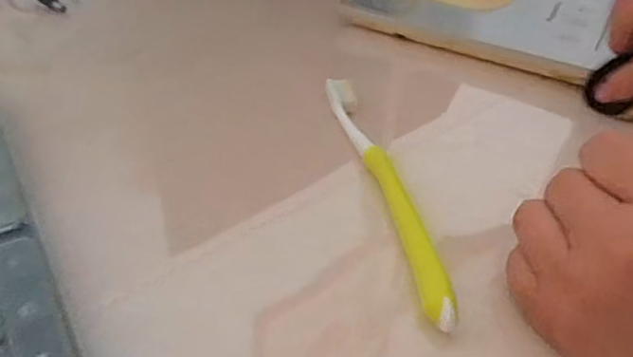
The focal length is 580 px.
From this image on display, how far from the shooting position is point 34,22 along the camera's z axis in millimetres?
434

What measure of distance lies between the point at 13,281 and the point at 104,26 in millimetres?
264

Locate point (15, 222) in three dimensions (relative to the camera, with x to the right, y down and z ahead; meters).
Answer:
(-0.132, 0.019, 0.254)

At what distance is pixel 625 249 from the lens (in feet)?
0.681

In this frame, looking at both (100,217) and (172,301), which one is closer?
(172,301)

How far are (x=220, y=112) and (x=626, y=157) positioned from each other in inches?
8.62

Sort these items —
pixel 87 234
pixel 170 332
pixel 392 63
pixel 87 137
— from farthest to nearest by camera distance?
pixel 392 63 > pixel 87 137 > pixel 87 234 > pixel 170 332

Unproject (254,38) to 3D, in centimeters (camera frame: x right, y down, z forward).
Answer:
(-4.5, -10.1, 42.1)

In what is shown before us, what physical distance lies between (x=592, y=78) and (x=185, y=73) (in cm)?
26.2

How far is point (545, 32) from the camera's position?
40.3cm

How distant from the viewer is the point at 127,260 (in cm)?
26.5

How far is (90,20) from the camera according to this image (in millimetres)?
446

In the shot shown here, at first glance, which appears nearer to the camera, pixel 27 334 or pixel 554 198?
pixel 27 334

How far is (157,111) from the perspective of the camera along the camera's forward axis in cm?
35.3

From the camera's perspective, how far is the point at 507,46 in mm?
387

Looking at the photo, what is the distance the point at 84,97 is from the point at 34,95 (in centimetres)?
3.2

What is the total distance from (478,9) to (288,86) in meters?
0.158

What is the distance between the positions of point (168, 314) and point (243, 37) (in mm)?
240

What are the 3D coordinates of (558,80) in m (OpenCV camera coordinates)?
(0.161, -0.065, 0.385)

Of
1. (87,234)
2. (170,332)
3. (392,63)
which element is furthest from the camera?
(392,63)

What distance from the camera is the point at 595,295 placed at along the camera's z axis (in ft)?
0.689

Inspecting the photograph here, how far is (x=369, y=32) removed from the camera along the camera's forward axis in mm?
434
